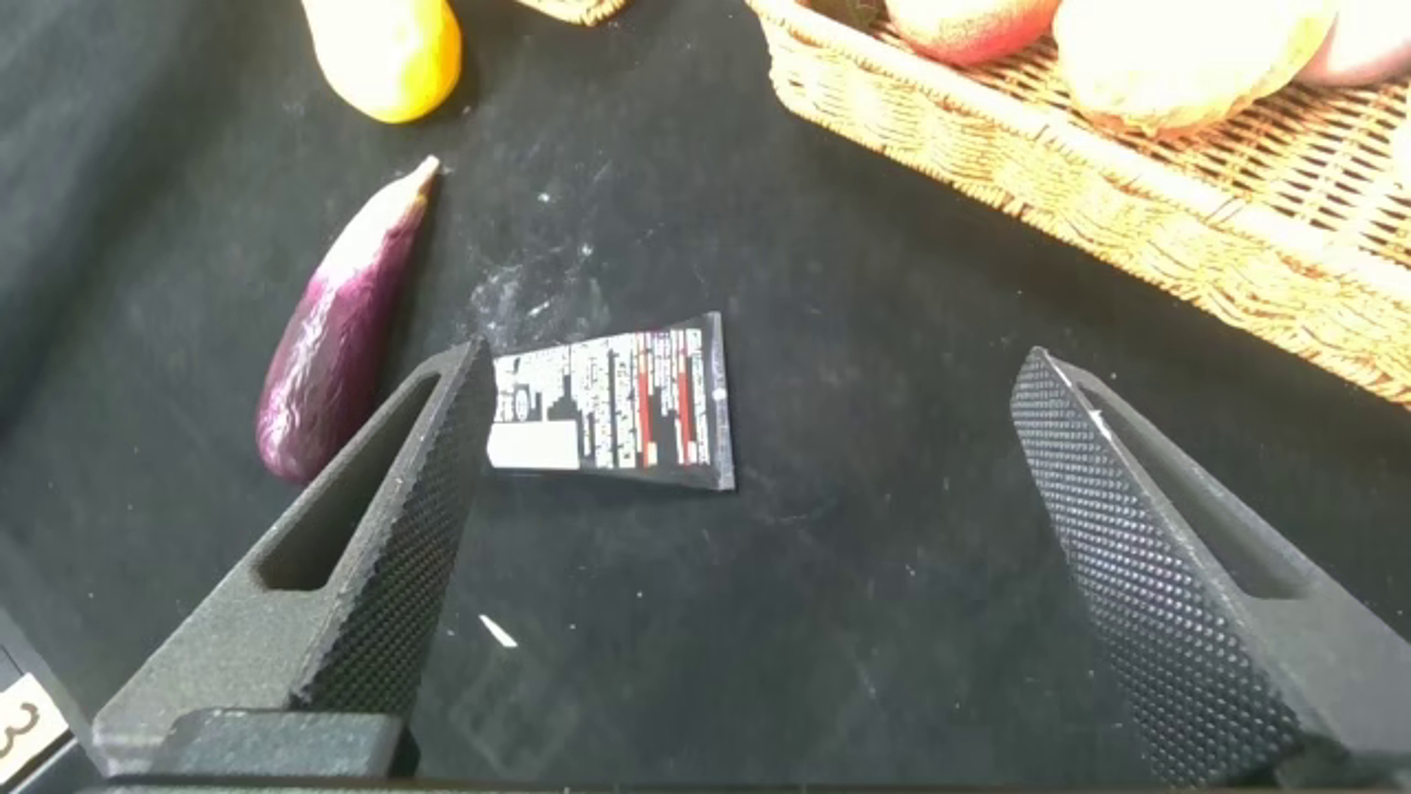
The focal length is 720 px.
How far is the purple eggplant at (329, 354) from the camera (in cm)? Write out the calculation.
True size ≈ 14.4 cm
Endpoints: (295, 482), (371, 199)
Apparent size = √((371 - 295)² + (482 - 199)²) = 293 px
Distance from the camera = focal length · true size / apparent size = 720 · 14.4 / 293 = 35.4 cm
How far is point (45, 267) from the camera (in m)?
0.456
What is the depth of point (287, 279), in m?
0.395
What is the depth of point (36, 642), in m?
0.402
